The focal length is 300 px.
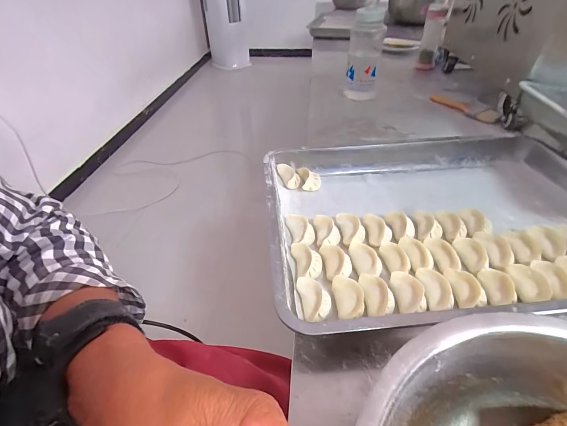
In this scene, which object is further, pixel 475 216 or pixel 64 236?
pixel 475 216

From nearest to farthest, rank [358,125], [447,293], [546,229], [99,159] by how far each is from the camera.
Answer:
[447,293]
[546,229]
[358,125]
[99,159]

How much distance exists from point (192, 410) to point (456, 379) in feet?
0.741

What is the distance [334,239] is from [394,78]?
2.845 ft

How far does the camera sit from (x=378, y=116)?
75.5cm

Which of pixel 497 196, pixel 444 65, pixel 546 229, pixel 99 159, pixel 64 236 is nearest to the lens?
pixel 64 236

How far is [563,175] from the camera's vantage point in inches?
20.09

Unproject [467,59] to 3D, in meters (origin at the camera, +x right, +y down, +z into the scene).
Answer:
(0.686, -0.574, 1.123)

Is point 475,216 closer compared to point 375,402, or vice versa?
point 375,402

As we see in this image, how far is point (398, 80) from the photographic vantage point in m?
1.062

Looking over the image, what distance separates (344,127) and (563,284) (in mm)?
528

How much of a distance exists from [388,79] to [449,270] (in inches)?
33.90

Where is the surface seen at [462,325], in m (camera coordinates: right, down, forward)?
(0.141, 0.089, 0.238)

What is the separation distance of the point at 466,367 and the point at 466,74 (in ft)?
3.903

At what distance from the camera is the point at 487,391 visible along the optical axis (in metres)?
0.254

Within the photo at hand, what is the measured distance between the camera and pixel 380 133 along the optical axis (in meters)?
0.705

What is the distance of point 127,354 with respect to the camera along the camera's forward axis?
14.7 centimetres

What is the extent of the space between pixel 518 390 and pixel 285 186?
38.2cm

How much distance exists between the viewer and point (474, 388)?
253 millimetres

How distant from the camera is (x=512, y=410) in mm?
249

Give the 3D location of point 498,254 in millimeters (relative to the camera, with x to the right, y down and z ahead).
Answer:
(267, 52, 373)

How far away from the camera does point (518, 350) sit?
0.238 meters

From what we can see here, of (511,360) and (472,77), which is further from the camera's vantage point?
(472,77)
